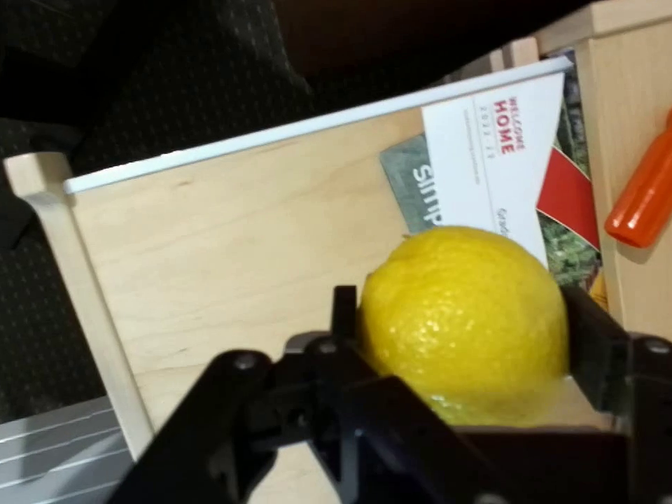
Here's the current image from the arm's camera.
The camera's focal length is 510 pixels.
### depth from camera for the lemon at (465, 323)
13.4 cm

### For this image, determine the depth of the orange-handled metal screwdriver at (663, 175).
28.9 cm

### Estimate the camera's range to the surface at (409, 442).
8.4 cm

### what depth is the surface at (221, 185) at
34.3 cm

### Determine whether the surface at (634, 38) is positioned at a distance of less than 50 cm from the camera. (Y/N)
Y

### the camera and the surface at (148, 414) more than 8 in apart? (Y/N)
Y

